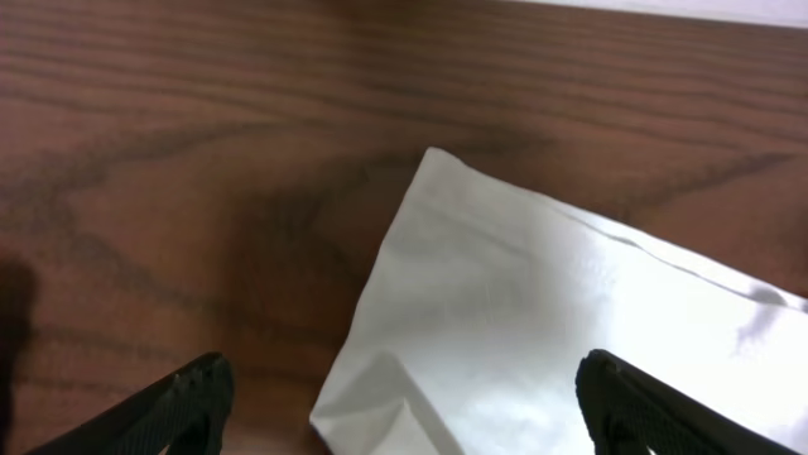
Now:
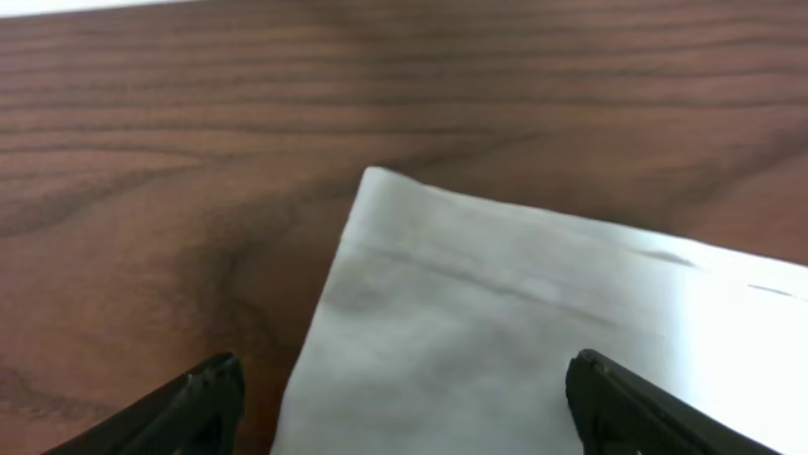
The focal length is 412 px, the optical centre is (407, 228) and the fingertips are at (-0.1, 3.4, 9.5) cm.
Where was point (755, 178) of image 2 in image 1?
[691, 194]
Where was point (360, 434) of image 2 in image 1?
[409, 344]
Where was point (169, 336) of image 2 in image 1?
[264, 258]
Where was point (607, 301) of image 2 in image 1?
[590, 271]
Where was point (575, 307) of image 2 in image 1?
[567, 272]
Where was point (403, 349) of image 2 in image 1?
[445, 285]
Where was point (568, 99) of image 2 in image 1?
[576, 117]
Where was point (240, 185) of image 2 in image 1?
[322, 145]
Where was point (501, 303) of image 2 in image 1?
[516, 262]
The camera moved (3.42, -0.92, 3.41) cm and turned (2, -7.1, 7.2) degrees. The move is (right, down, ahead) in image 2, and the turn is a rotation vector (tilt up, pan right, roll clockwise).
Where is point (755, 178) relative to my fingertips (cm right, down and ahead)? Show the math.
In image 1: (691, 194)
Lens distortion: small
Without the rotation = (691, 194) rotated by (-2, 7.1, -7.2) degrees = (766, 164)
Disparity in y = 164 − 178 = -14 px
Pixels from centre = 164 − 228 = -64 px
Depth = (focal length × move down − pixels from centre × move ahead) ÷ disparity = (412 × (-0.92) − (-64) × 3.41) ÷ (-14) = (-379.04 − (-218.24)) ÷ (-14) = -160.8 ÷ (-14) = 11.5 cm
Right of the camera ≈ 9.9 cm
Down from the camera ≈ -1.4 cm
From the fingertips = (right, down, depth) − fingertips = (9.9, -1.4, 11.5) − (-0.1, 3.4, 9.5) = (10.0, -4.8, 2.0) cm
Between the fingers? no
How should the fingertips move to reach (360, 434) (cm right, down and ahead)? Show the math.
In image 1: (409, 344)
Lens distortion: small
Without the rotation = (409, 344) rotated by (-2, 7.1, -7.2) degrees = (476, 357)
Disparity in x = 476 − 360 = 116 px
Pixels from centre = 476 − 407 = 69 px
Depth = (focal length × move right − pixels from centre × move ahead) ÷ disparity = (412 × 3.42 − 69 × 3.41) ÷ 116 = (1409.04 − 235.29) ÷ 116 = 1173.75 ÷ 116 = 10.1 cm
Right of the camera = (x − centre x) × depth ÷ focal length = (360 − 407) × 10.1 ÷ 412 = -1.2 cm
Down from the camera = (y − centre y) × depth ÷ focal length = (434 − 228) × 10.1 ÷ 412 = 5.0 cm
From the fingertips = (right, down, depth) − fingertips = (-1.2, 5.0, 10.1) − (-0.1, 3.4, 9.5) = (-1.1, 1.6, 0.6) cm
Between the fingers? no
